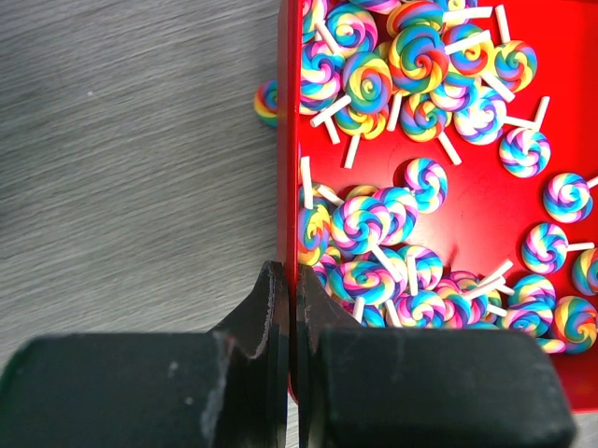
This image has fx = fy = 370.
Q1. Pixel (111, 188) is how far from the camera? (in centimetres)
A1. 19.7 cm.

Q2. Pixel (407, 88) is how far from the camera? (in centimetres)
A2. 16.2 cm.

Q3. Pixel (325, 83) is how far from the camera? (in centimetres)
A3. 16.0 cm.

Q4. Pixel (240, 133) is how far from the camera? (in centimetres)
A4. 20.1 cm.

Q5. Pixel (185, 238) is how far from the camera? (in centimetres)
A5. 20.4 cm.

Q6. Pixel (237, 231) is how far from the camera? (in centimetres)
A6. 20.7 cm.

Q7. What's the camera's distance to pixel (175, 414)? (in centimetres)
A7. 3.0 cm.

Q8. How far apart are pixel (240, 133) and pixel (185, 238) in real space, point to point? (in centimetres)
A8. 6.5 cm.

